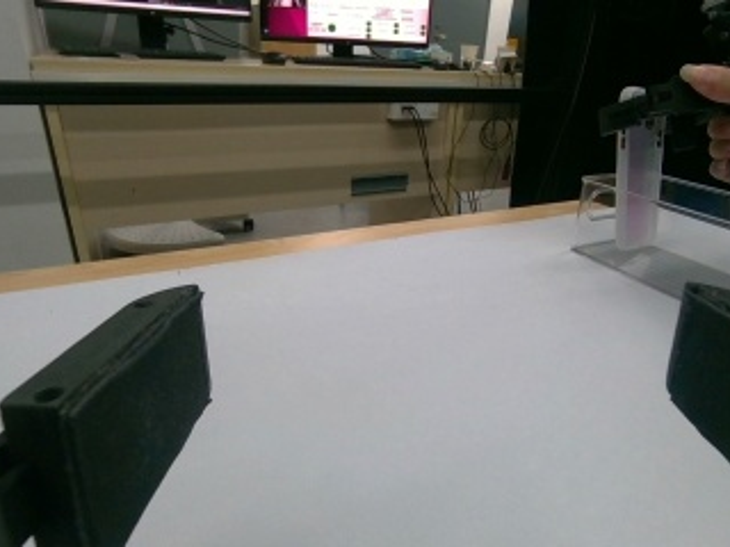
**Seen from the camera, which is farther off, the case located at <637, 172> or pixel <400, 404>? Tell me briefly.**
the case located at <637, 172>

**Seen from the camera, which is farther off, pixel <603, 347> or pixel <222, 28>? Tell me briefly.**
pixel <222, 28>

**Seen from the camera, which is farther off, pixel <7, 254> or pixel <286, 422>? Tell me briefly.**
pixel <7, 254>

**What distance is pixel <270, 188> from the camera at? Answer in a sentence.**
I'd estimate 151.2 cm.

